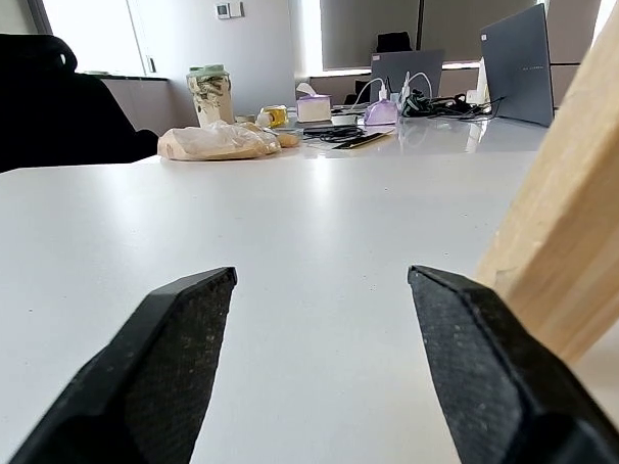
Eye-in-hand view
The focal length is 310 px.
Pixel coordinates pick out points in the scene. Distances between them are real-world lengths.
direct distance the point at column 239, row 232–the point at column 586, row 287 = 9 inches
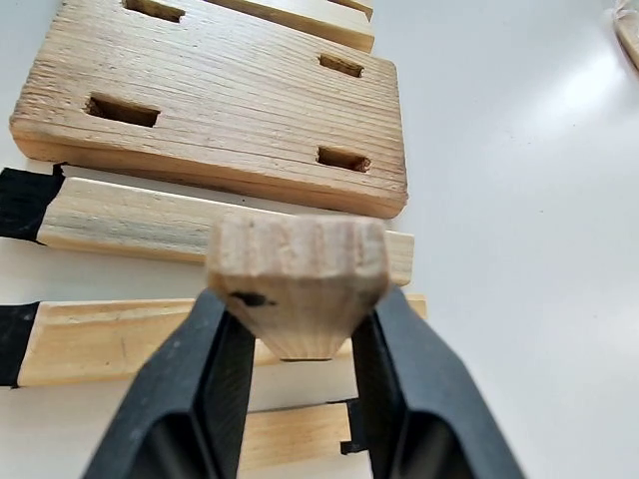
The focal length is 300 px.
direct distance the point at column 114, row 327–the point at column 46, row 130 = 4 inches
